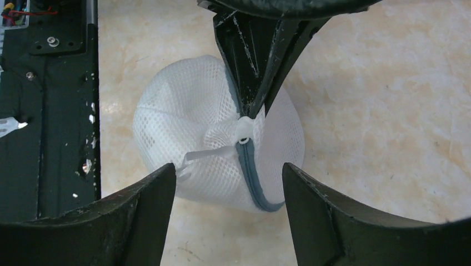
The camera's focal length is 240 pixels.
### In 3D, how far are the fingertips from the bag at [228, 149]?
0.043m in a straight line.

